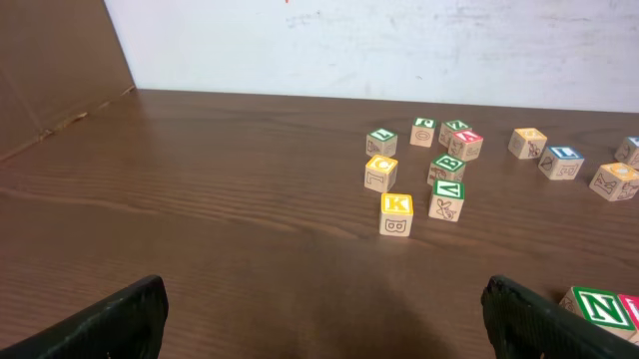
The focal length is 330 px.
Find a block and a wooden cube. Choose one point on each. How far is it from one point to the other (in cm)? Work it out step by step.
Block: pixel (395, 215), depth ≈ 31.0 cm
Wooden cube: pixel (446, 198), depth ≈ 32.6 cm
Difference across the image ≈ 5.7 cm
Depth difference = 32.6 - 31.0 = 1.6 cm
Total distance = sqrt(difference across the image^2 + depth difference^2) = sqrt(5.7^2 + 1.6^2) = 5.9 cm
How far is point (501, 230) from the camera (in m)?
0.327
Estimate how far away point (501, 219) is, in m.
0.340
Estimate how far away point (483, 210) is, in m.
0.351
